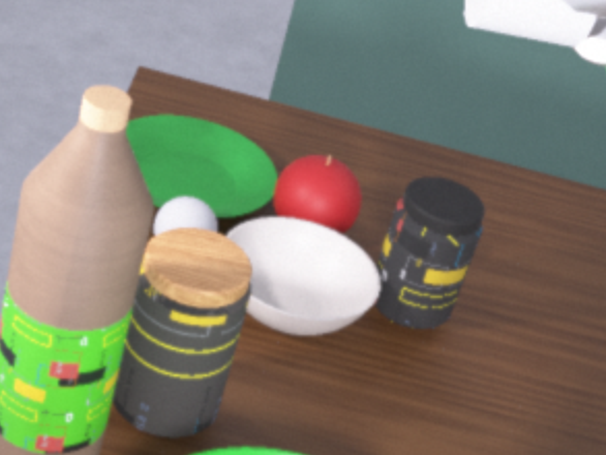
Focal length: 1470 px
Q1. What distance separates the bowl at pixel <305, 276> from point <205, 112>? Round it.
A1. 0.3 m.

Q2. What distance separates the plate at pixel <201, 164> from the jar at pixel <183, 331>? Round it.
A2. 0.4 m.

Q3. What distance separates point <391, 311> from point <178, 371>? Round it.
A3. 0.3 m.

